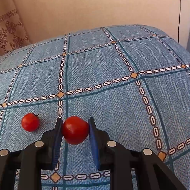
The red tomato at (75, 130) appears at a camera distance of 10.5 centimetres.
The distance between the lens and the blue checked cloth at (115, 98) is 17.1 centimetres.
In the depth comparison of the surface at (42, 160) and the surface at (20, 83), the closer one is the surface at (42, 160).
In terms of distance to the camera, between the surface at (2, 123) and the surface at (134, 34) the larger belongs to the surface at (134, 34).
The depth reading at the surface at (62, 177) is 11.2 centimetres.
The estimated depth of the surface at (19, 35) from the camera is 78.0 centimetres.
